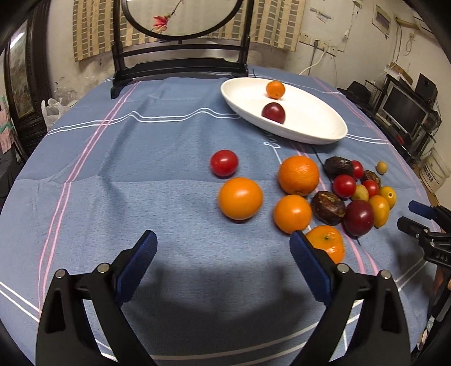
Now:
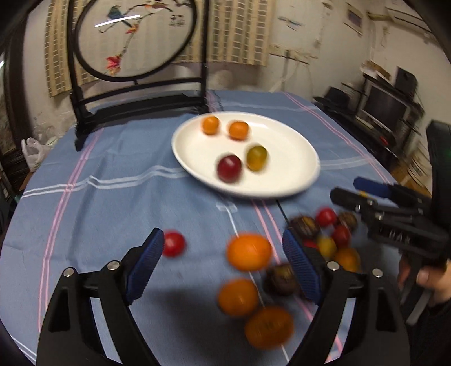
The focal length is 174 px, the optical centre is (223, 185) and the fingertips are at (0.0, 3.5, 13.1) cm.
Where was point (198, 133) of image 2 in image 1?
[242, 87]
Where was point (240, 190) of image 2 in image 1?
[285, 128]
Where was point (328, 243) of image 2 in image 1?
[361, 187]
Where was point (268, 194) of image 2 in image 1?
[306, 139]
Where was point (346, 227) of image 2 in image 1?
[373, 181]
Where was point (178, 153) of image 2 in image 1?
[226, 95]
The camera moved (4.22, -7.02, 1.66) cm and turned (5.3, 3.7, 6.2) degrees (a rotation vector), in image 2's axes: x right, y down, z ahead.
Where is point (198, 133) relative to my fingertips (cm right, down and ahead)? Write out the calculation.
Match in image 1: (242, 87)
Lens distortion: too large to triangulate
Depth by eye ≈ 33.2 cm
Right of the camera ≈ -4.8 cm
Down from the camera ≈ -10.2 cm
Offset = (right, down, depth) − fingertips = (-4.8, -10.2, 33.2) − (0.0, 3.5, 13.1) = (-4.8, -13.7, 20.1) cm
If I closed now, would that point be between the fingertips? no
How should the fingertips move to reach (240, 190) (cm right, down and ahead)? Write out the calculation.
Match in image 1: (285, 128)
Lens distortion: too large to triangulate
Depth by eye ≈ 20.2 cm
Right of the camera = (x − centre x) × depth ÷ focal length = (240 − 223) × 20.2 ÷ 174 = 2.0 cm
Down from the camera = (y − centre y) × depth ÷ focal length = (190 − 185) × 20.2 ÷ 174 = 0.6 cm
Offset = (right, down, depth) − fingertips = (2.0, 0.6, 20.2) − (0.0, 3.5, 13.1) = (2.0, -2.9, 7.1) cm
If I closed now, would that point be between the fingertips? no
